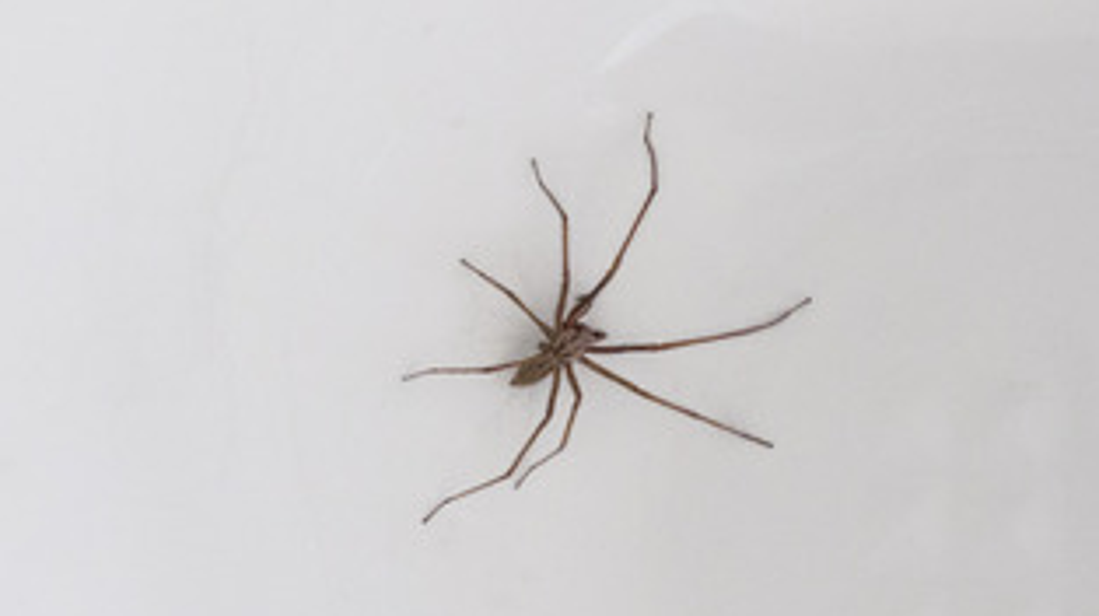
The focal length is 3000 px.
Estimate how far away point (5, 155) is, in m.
0.554
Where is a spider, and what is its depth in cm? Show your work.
Position in the image: (582, 348)
Opposite edges: (432, 519), (656, 145)
Size in pixels = √((656 − 432)² + (519 − 145)²) = 436 px
True size ≈ 9.5 cm
Depth = focal length × true size / size in pixels = 3000 × 9.5 / 436 = 65.4 cm
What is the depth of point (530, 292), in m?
0.658
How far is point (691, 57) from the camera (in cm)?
67.5
